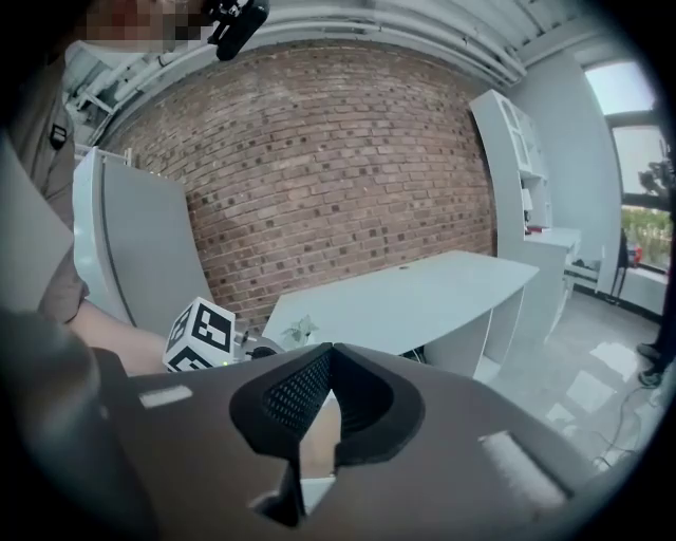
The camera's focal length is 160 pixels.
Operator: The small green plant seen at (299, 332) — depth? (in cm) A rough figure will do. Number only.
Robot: 38
